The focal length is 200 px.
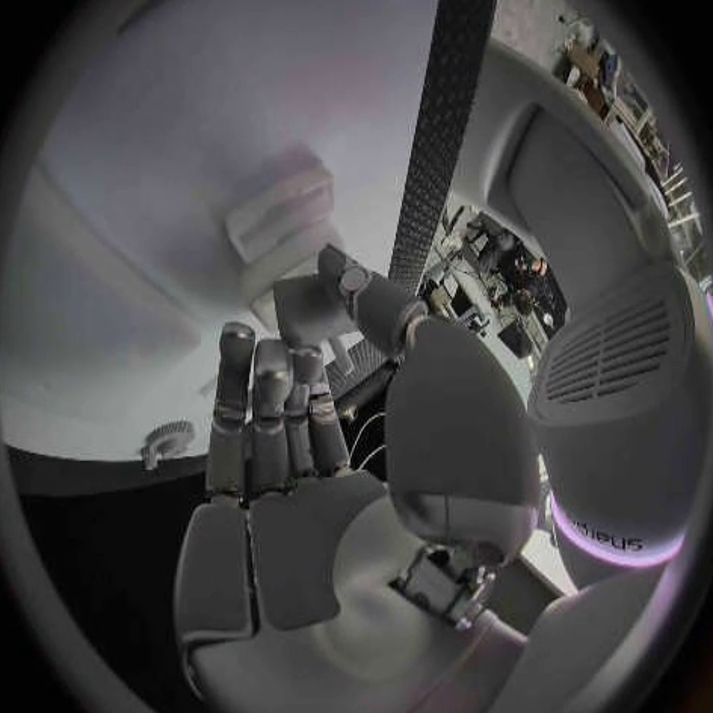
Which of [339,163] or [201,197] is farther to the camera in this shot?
[339,163]

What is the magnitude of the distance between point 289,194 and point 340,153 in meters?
0.034

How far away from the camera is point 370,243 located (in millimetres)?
163

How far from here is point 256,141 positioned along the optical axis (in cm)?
6.0

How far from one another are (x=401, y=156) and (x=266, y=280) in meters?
0.111

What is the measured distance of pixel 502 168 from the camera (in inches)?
7.25

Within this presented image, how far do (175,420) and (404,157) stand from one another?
28.9 cm

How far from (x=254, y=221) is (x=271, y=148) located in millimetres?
29

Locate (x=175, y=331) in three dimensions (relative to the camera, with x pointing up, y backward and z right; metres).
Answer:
(0.013, -0.100, -0.118)

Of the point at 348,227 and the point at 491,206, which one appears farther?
the point at 491,206

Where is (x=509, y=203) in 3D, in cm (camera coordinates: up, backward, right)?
(16.7, -19.9, 21.0)

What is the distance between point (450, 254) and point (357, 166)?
7.854ft

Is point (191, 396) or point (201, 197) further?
point (191, 396)

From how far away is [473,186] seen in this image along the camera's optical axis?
213 millimetres

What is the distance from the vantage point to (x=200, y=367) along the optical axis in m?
0.141

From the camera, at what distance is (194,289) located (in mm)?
92

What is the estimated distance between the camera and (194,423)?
19.8 cm

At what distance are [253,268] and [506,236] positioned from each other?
2.393 metres

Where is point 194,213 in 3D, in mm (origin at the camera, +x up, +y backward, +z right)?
(52, -65, -73)

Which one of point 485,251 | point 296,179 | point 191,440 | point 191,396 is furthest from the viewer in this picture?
point 485,251

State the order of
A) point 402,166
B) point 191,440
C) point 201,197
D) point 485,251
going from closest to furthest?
point 201,197 → point 402,166 → point 191,440 → point 485,251

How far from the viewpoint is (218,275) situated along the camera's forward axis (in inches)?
3.86

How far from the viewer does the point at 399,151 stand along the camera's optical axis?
104 millimetres
